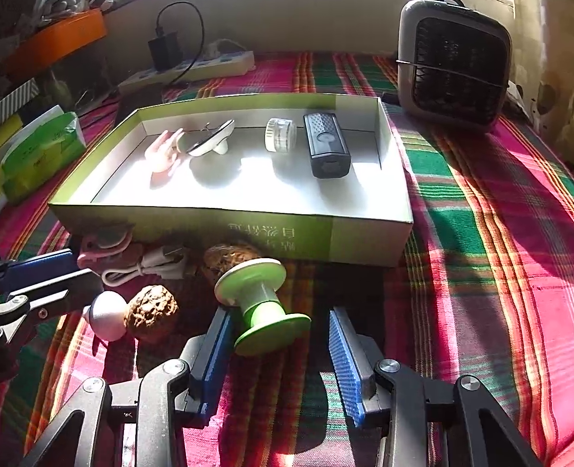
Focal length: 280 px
Prompt: Pick the farther one: the point at (423, 220) or the point at (293, 55). Tell me briefly.
Response: Farther: the point at (293, 55)

Prompt: The point at (47, 192) closer than 3.9 inches to the lens?
Response: no

Prompt: Say the depth of the point at (109, 215). Use inches. No need to be exact. Tell me briefly.
Response: About 6 inches.

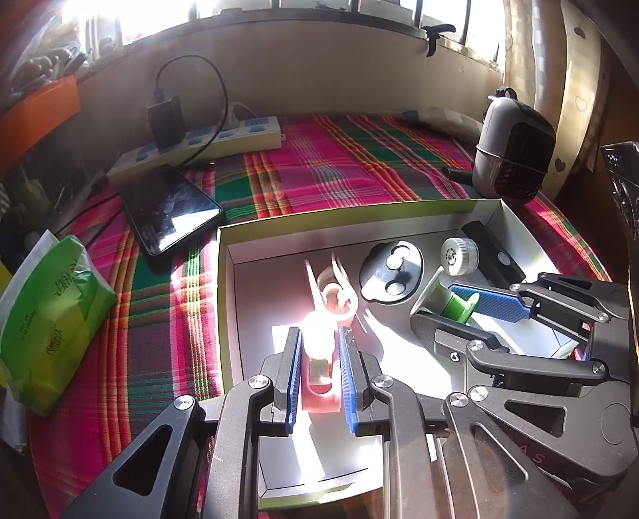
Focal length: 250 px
Prompt: Pick the farther one: the point at (483, 248) or the point at (356, 442). Tell me briefly.
Response: Farther: the point at (483, 248)

Prompt: The point at (235, 278) closer than 11 inches to the lens?
Response: yes

Prompt: Say the depth of the point at (383, 120). Use inches. No need to be exact. Tell me briefly.
Response: About 16 inches.

